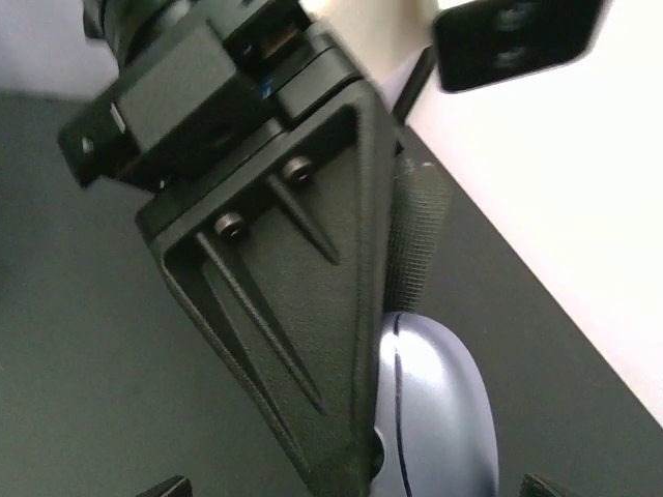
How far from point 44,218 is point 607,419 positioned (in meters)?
0.690

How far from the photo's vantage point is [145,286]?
1.452 feet

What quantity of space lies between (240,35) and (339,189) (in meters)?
0.039

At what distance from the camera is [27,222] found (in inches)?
17.42

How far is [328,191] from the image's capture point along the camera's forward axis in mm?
105

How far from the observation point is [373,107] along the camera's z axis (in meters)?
0.096

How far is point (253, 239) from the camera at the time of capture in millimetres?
110

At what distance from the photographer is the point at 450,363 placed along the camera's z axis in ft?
0.353

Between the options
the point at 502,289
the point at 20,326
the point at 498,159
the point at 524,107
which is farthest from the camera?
the point at 498,159

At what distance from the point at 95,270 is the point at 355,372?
0.407m

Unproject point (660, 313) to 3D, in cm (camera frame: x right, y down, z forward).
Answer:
(45.1, 8.9, 59.4)

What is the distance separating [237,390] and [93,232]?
22.3 centimetres

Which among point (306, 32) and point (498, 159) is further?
point (498, 159)

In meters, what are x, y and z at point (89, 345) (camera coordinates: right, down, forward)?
(-0.205, 0.082, 0.385)

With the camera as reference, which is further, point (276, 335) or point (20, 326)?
point (20, 326)

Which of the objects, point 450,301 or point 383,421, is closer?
point 383,421

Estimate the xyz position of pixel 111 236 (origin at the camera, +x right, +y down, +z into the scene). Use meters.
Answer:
(-0.226, -0.012, 0.468)

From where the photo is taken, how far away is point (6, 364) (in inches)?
13.82

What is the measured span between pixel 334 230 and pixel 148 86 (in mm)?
50

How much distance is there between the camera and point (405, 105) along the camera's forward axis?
94.5 centimetres

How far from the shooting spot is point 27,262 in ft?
1.360

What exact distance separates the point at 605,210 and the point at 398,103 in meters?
0.479

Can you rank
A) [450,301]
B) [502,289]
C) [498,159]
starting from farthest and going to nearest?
1. [498,159]
2. [502,289]
3. [450,301]
